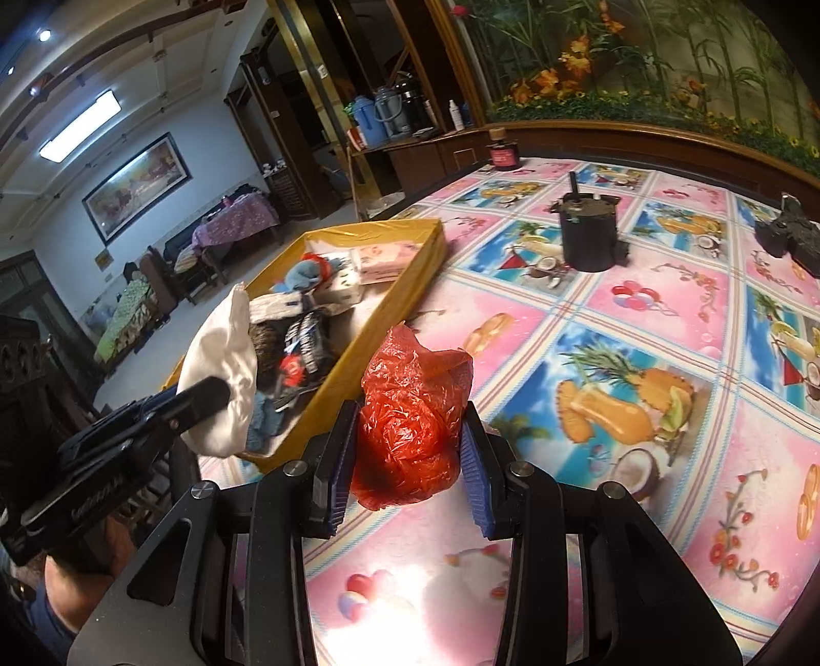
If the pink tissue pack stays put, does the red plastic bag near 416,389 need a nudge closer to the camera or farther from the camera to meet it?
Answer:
Farther.
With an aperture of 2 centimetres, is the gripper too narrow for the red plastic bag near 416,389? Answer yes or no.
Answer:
Yes.
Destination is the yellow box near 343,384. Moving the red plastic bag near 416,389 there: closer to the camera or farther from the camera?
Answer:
Farther.
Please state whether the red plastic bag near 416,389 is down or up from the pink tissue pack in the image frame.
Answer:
Down.
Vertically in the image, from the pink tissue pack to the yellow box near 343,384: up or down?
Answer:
Down.
